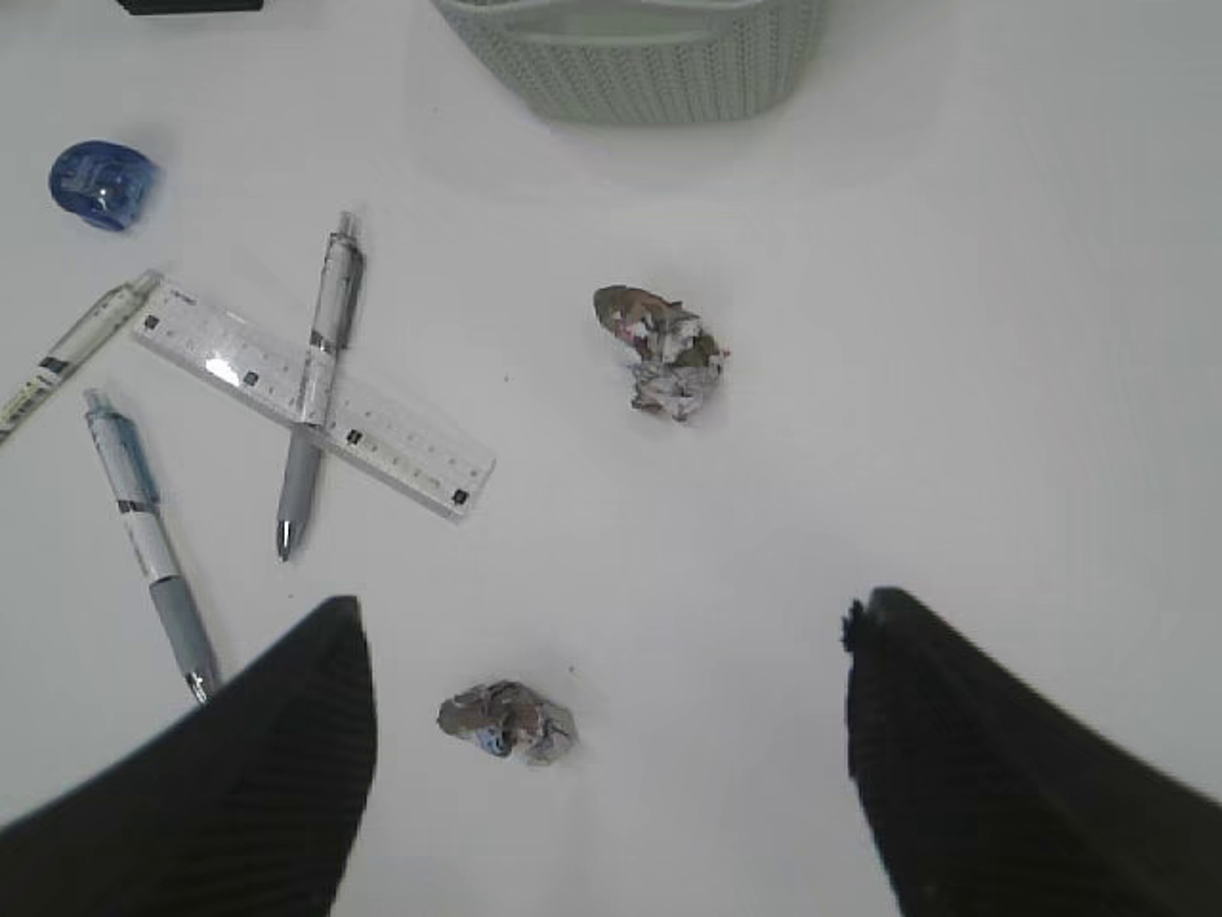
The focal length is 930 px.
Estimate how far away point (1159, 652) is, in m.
0.312
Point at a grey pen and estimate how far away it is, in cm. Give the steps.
Position in the image: (346, 262)
Edges: (282, 558), (354, 216)
Span in pixels = √((354 − 282)² + (558 − 216)²) = 349 px
True span ≈ 15.0 cm
Distance from the camera = focal length × true span ÷ span in pixels = 930 × 15.0 ÷ 349 = 40.0 cm
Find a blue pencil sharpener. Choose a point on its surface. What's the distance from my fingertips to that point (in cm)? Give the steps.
Where the fingertips would meet: at (605, 618), depth ≈ 12.1 cm
Blue pencil sharpener: at (104, 180), depth ≈ 41.9 cm
Forward = object depth − fingertip depth = 41.9 − 12.1 = 29.8 cm
Right of the fingertips ≈ -22.5 cm
Down from the fingertips ≈ -13.3 cm
Distance = √(forward² + right² + down²) = √(29.8² + (-22.5)² + (-13.3)²) = 39.6 cm
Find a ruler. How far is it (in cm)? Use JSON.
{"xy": [409, 449], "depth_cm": 37.7}
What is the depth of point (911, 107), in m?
0.371
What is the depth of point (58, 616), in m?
0.395
